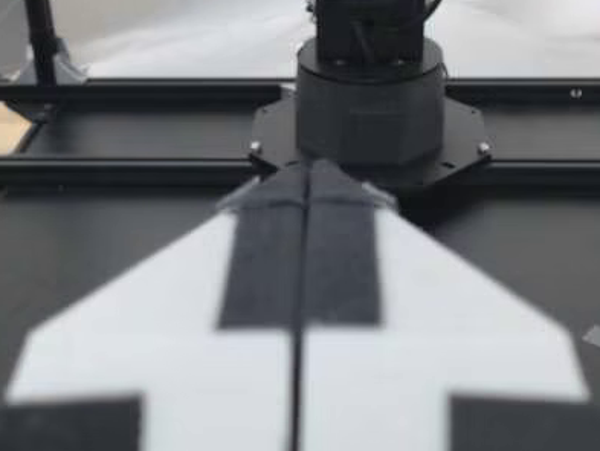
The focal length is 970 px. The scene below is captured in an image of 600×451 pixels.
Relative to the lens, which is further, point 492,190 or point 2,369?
point 492,190

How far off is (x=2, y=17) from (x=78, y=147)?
247.2 centimetres

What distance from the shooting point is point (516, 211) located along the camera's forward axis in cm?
78.0

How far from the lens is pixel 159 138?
2.979 feet

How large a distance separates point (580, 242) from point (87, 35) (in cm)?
55.9

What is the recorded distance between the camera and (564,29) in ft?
3.787

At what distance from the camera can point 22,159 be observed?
2.727ft

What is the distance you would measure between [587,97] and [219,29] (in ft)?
1.298

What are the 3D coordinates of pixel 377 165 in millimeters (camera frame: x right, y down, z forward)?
(59, -45, 733)

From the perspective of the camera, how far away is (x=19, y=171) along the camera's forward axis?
2.703 ft

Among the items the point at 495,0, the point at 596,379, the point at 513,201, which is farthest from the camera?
the point at 495,0

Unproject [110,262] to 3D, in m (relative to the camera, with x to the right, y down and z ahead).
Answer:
(-0.140, 0.027, 0.720)

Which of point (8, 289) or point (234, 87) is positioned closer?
point (8, 289)

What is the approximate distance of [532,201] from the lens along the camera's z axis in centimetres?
79.5

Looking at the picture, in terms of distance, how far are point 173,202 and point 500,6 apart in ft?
1.812

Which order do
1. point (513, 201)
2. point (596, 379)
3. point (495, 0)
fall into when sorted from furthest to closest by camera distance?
point (495, 0), point (513, 201), point (596, 379)

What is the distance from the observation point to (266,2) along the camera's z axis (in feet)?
3.469

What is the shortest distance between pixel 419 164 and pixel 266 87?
279mm

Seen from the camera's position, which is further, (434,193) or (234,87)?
(234,87)

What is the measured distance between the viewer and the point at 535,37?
3.794 ft

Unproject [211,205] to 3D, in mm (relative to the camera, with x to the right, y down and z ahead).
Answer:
(-72, -16, 796)

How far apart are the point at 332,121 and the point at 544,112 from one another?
1.068 ft

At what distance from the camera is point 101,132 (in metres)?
0.919
